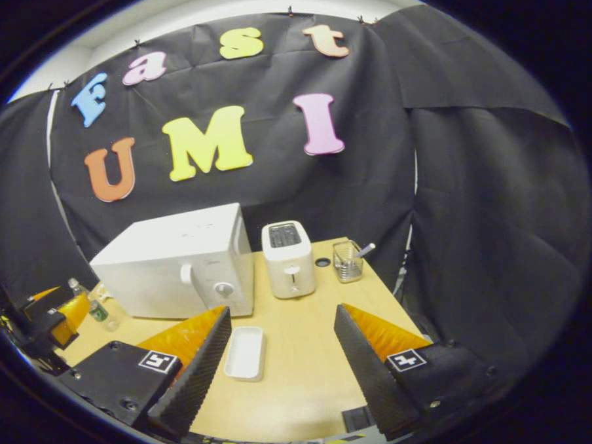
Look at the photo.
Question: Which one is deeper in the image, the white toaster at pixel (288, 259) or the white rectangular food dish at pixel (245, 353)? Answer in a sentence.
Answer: Comparing how far the white rectangular food dish at pixel (245, 353) and the white toaster at pixel (288, 259) are from the camera, the farther is the white toaster.

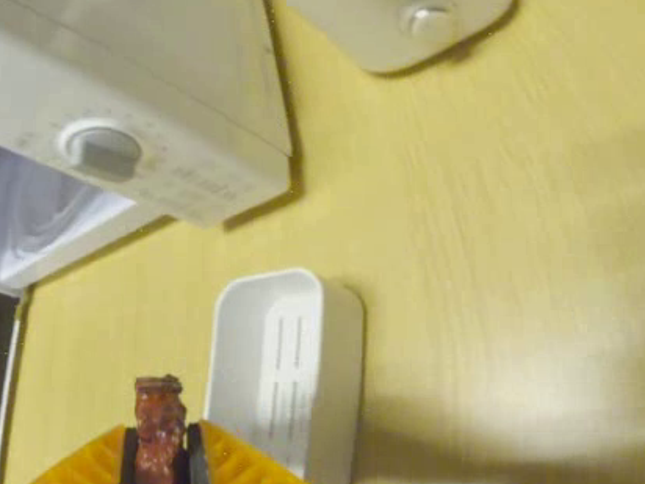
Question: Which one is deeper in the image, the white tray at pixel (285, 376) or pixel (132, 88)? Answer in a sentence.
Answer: Comparing how far pixel (132, 88) and the white tray at pixel (285, 376) are from the camera, the farther is the white tray at pixel (285, 376).

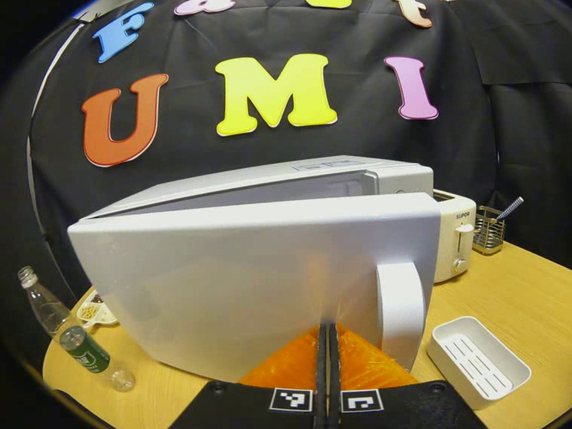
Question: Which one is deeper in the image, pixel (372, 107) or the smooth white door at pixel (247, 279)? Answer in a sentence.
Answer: Comparing how far the smooth white door at pixel (247, 279) and pixel (372, 107) are from the camera, the farther is pixel (372, 107).

